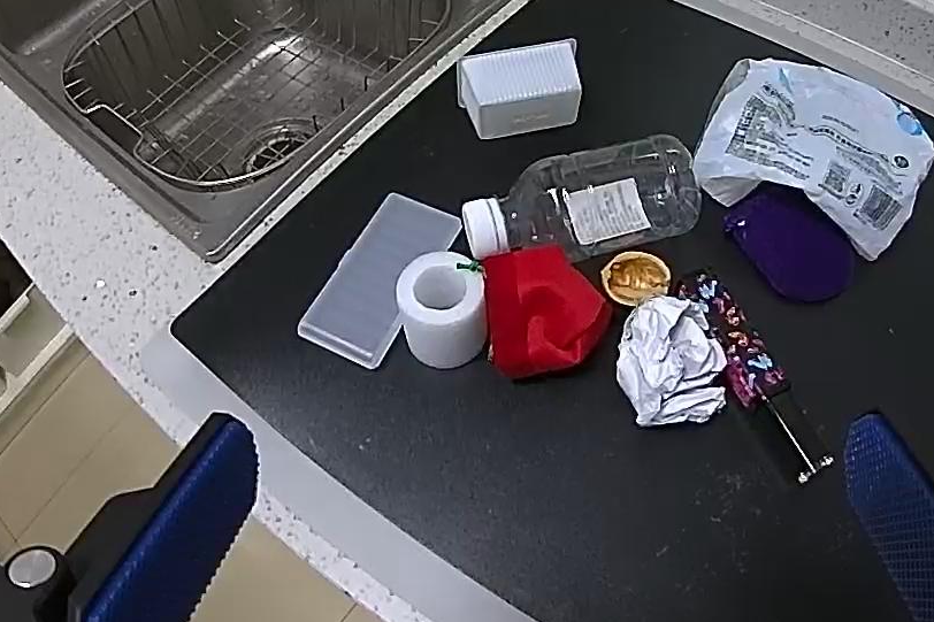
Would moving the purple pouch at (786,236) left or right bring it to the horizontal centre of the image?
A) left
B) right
A
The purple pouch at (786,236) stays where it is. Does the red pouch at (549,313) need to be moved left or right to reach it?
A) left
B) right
B
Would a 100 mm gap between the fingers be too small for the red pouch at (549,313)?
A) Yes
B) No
B
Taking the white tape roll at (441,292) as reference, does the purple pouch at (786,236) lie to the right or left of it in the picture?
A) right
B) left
A
